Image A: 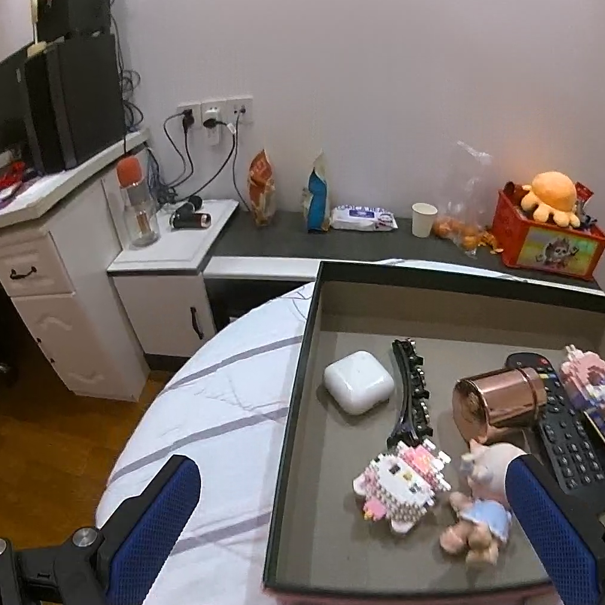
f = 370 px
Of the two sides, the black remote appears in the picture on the right.
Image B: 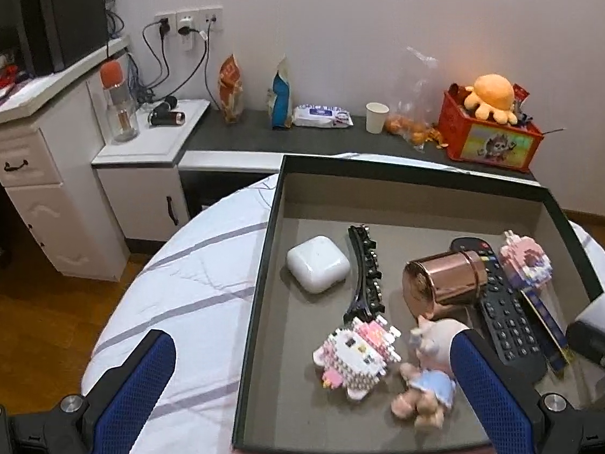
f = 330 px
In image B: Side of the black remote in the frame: right.
